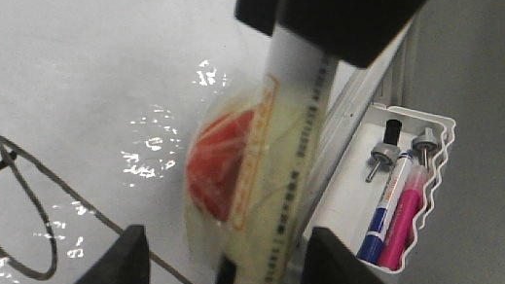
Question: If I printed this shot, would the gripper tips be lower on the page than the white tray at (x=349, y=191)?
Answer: Yes.

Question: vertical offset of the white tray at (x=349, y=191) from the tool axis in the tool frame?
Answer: The gripper should go 0.157 meters down.

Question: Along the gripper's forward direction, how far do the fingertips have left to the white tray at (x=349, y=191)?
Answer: 0.322 meters or so.

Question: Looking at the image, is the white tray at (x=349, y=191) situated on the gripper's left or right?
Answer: I'd say right.

